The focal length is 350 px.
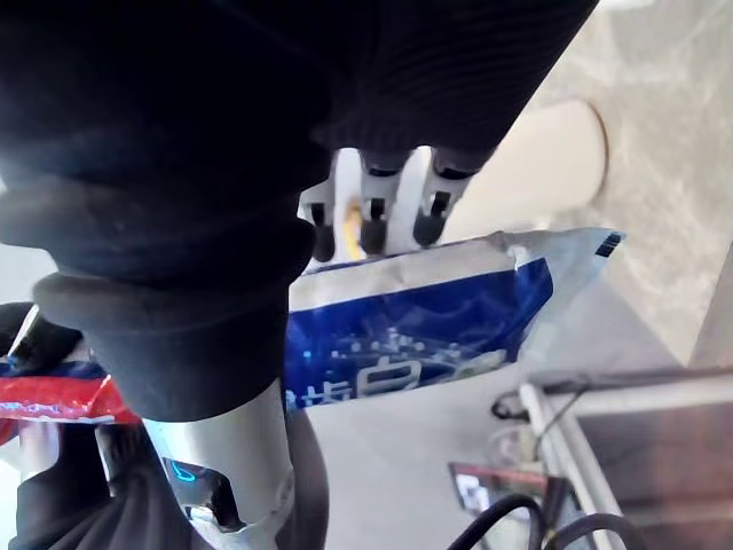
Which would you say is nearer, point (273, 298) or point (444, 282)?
point (273, 298)

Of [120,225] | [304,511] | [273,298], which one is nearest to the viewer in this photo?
[120,225]

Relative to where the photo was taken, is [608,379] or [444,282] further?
[608,379]

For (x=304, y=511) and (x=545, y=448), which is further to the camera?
(x=545, y=448)

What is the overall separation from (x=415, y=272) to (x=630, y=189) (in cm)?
13.8

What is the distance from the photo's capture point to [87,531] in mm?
131

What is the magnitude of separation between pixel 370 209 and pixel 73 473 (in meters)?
0.163

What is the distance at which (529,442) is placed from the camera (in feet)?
2.760

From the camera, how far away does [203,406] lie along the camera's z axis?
69 millimetres

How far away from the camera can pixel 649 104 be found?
0.498 ft

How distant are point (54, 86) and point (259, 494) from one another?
89mm

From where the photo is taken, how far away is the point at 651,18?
133 millimetres

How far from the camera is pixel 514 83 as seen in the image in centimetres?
6.5

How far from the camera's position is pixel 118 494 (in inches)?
5.44

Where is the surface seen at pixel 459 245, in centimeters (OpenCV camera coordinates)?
(3.6, -1.5, 12.2)

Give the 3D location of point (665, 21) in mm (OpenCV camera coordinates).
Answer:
(118, -102, 129)

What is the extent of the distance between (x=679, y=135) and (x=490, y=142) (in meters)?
0.123

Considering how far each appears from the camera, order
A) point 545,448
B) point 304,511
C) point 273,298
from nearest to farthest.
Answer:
point 273,298, point 304,511, point 545,448

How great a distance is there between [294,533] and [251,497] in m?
0.035

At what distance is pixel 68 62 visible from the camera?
3.2 centimetres

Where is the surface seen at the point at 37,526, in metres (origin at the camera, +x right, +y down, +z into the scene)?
(-0.122, 0.091, 0.130)

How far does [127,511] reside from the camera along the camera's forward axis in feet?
0.443
